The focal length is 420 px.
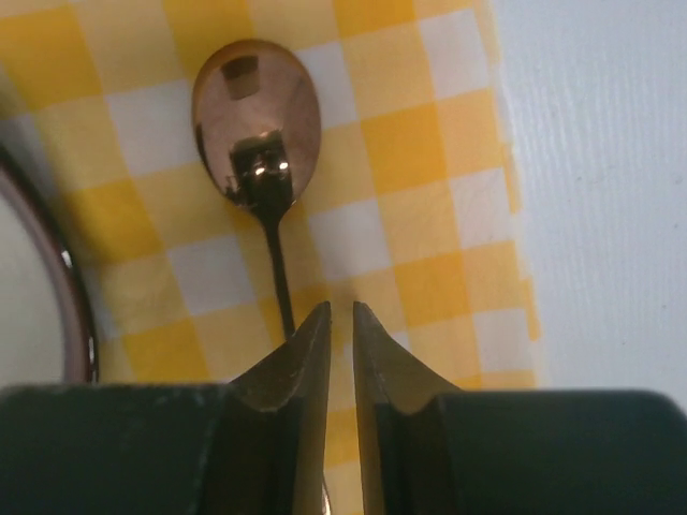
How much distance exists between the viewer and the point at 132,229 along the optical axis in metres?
0.14

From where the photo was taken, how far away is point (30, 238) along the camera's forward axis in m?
0.13

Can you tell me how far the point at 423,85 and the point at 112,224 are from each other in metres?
0.11

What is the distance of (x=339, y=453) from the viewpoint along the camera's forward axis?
0.549ft

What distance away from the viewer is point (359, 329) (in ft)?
0.39

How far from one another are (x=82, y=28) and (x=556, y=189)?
160 mm

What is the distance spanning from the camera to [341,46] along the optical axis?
0.424 feet

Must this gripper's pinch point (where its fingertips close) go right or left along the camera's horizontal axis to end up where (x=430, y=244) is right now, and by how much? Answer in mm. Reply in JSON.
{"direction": "right", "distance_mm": 32}

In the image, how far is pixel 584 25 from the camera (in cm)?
13.4

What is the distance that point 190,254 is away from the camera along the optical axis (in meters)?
0.14

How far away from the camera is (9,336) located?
139mm

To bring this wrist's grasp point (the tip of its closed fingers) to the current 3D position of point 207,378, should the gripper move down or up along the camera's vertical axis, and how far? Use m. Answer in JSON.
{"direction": "down", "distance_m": 0.025}

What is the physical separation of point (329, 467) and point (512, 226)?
0.12 m

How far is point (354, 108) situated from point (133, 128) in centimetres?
7.0

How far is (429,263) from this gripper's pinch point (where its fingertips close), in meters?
0.04

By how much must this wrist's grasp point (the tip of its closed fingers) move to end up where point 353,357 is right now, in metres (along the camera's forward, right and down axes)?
(0.006, 0.005, 0.018)

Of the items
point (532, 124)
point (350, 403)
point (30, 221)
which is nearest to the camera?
point (30, 221)

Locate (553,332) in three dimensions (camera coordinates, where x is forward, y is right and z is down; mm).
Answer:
(162, 81, 27)

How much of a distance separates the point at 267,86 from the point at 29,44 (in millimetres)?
70

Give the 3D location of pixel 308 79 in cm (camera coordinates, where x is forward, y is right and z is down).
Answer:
(12.8, -1.1, -5.6)

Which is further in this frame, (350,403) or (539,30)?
(350,403)

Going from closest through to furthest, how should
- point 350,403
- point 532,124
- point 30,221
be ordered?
point 30,221, point 532,124, point 350,403

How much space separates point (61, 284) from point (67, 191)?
0.03 metres

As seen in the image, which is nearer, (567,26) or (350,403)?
(567,26)

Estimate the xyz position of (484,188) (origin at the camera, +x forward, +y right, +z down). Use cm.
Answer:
(14.4, 4.8, -2.6)

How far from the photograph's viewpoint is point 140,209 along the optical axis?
0.448ft
